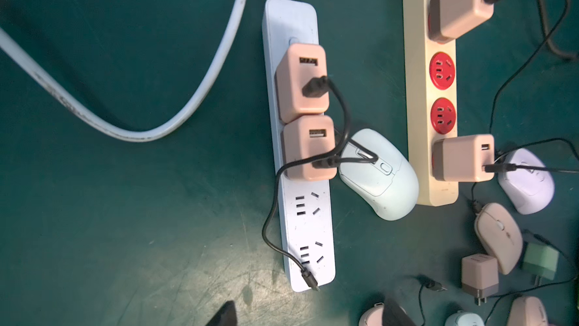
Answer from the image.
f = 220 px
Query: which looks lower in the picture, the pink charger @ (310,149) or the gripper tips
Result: The gripper tips
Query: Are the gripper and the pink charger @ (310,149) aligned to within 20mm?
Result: No
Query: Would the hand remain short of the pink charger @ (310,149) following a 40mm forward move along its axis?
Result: Yes
